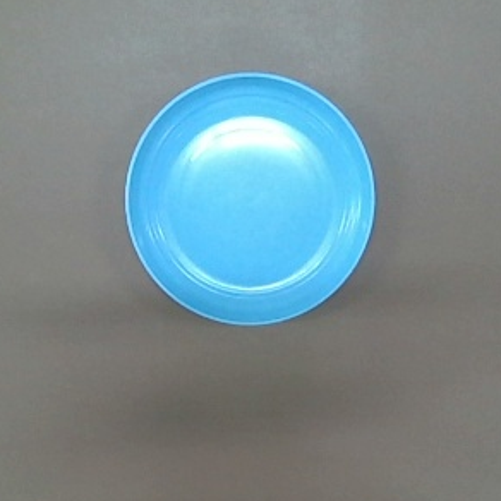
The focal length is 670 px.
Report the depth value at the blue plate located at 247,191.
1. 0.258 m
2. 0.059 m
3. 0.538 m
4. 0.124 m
3.
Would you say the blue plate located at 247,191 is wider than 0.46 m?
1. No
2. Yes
1.
